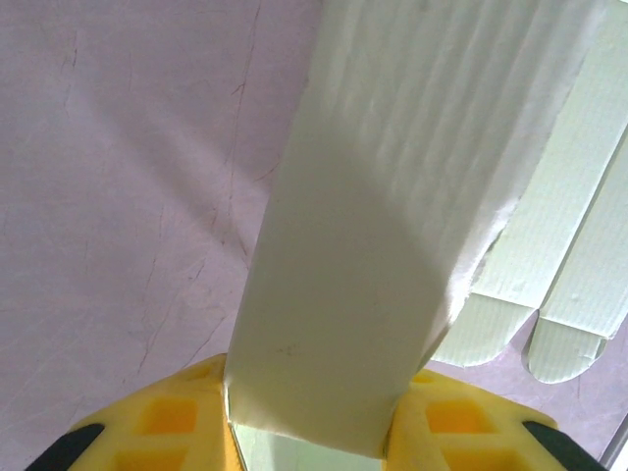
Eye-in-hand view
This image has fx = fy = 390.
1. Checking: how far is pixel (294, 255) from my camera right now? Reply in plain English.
Roughly 0.066 m.
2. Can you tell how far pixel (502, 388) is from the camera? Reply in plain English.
0.202 m.
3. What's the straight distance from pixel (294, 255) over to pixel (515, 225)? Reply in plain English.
Estimated: 0.139 m.
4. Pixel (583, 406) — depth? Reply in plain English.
0.204 m from the camera.
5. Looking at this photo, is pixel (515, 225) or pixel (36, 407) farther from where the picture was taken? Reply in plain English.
Farther: pixel (36, 407)
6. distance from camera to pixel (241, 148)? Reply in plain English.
About 0.185 m from the camera.
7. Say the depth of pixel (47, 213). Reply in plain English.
I'd estimate 0.189 m.
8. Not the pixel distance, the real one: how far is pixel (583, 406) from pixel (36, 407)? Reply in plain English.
Straight line: 0.291 m.
